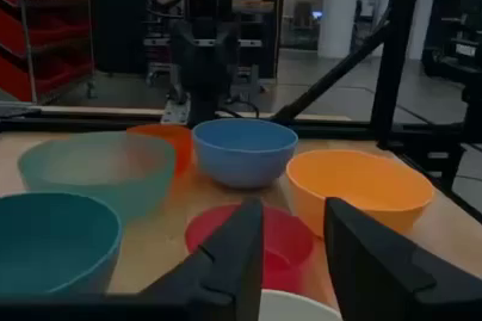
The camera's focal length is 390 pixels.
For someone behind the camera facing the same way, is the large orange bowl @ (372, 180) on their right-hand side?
yes
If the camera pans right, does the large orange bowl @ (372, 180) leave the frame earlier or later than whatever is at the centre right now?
later
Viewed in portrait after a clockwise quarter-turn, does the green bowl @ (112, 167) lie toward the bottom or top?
top
